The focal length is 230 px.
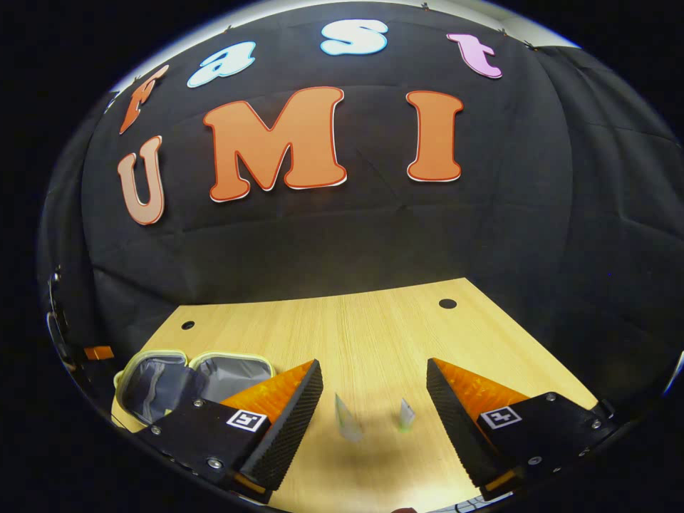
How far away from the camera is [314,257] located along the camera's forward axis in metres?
0.653

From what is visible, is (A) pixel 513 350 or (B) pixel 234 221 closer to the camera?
(A) pixel 513 350

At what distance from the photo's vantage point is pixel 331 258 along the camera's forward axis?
2.167 ft

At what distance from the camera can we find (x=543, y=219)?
0.518 meters

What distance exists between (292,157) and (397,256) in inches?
16.99

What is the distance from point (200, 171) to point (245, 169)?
138 mm

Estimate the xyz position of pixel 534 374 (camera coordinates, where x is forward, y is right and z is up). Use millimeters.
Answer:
(290, 401, -287)

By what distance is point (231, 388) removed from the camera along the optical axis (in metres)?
0.374

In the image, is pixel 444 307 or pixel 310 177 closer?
pixel 310 177

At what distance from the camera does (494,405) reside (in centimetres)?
6.7

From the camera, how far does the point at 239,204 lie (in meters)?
0.547

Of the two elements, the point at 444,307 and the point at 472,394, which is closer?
the point at 472,394

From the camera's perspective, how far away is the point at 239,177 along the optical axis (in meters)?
0.505

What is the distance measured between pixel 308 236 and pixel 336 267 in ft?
0.459

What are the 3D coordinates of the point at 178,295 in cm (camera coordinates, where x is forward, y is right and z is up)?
(68.5, -62.0, -15.5)

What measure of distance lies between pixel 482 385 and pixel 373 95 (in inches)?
24.70

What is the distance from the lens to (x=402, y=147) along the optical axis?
0.502m

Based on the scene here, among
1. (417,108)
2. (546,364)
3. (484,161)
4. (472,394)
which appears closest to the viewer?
(472,394)

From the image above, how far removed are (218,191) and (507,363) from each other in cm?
84.3

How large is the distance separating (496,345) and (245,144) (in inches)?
32.26

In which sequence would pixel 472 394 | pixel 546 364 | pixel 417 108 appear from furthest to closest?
pixel 417 108 > pixel 546 364 > pixel 472 394

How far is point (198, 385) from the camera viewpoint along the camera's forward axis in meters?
0.350

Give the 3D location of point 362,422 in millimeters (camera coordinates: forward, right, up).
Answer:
(297, 24, -325)
